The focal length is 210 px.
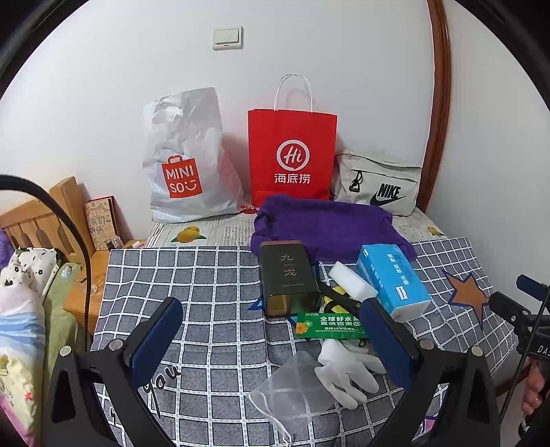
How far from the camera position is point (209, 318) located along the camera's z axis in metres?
0.307

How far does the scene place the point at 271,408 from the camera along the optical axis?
193mm

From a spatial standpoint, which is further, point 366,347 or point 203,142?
point 203,142

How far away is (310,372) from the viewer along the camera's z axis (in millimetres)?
239

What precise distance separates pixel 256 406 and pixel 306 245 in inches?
11.41

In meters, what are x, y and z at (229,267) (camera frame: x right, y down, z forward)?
(-0.078, 0.055, 0.390)

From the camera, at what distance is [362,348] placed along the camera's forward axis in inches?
9.68

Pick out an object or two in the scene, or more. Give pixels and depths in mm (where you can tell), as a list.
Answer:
- checked cloth [206,292]: 346 mm
- red paper bag [292,155]: 508 mm
- white Miniso bag [186,165]: 411 mm
- grey Nike bag [378,182]: 546 mm
- wooden headboard [41,220]

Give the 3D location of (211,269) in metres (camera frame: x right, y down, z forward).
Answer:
(-0.112, 0.059, 0.383)

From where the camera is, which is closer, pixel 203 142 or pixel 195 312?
pixel 195 312

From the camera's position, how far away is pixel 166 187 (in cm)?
44.7

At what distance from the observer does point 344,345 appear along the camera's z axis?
0.241 meters

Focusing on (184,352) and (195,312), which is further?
(195,312)

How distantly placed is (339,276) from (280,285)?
0.104m

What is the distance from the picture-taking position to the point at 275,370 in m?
0.238

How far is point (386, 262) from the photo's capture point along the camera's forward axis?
1.110 feet

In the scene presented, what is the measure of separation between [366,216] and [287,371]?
458mm

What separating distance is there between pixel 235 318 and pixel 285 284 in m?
0.095
